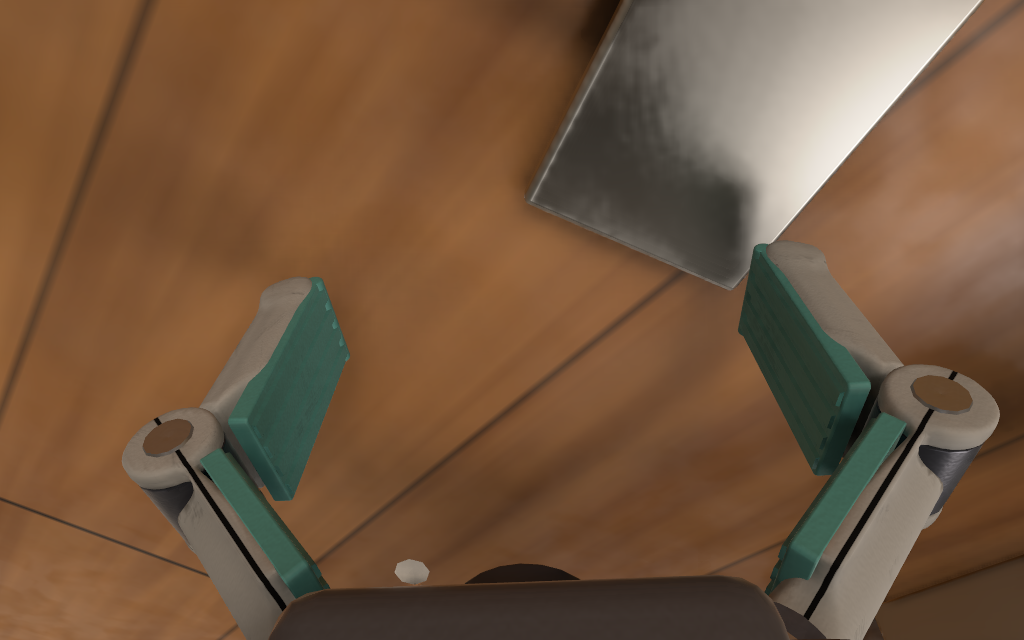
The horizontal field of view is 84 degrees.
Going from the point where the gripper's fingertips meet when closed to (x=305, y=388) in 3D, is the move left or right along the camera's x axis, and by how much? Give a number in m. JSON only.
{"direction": "left", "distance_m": 0.049}

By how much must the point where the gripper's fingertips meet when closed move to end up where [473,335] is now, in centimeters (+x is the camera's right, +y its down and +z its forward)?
(-1.7, 0.9, 3.2)

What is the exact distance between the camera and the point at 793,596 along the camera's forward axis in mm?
73

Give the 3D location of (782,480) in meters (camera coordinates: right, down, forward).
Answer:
(0.096, 0.057, 0.203)

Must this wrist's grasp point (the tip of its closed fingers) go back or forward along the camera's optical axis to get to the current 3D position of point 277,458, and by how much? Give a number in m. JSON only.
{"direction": "back", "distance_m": 0.029}

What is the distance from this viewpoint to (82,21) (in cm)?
11.9

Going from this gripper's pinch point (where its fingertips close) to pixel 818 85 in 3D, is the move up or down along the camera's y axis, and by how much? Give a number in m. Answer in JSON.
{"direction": "up", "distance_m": 0.042}

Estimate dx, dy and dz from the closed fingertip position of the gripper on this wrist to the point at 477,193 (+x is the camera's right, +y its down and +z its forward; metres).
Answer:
(-0.014, -0.026, 0.003)

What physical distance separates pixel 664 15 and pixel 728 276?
0.209 feet

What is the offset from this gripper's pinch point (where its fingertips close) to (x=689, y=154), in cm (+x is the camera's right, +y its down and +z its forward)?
(3.3, -3.1, -1.2)

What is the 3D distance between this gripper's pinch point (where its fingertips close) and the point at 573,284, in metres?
0.02

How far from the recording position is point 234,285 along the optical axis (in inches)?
6.33

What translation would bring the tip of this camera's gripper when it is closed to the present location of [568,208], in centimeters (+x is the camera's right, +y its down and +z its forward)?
(0.7, -2.2, -0.2)

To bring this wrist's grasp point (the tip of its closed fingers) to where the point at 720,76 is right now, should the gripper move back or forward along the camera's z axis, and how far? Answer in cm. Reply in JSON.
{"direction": "back", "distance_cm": 2.2}

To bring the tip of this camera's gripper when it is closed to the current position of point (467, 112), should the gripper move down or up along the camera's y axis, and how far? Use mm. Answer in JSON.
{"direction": "up", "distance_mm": 42}

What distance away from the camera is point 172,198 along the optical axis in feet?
0.47

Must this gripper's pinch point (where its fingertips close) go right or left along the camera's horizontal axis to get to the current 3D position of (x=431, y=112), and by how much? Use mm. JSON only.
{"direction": "left", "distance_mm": 24}

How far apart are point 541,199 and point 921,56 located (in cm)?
7.9

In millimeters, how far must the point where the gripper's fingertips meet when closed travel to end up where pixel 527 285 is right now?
20
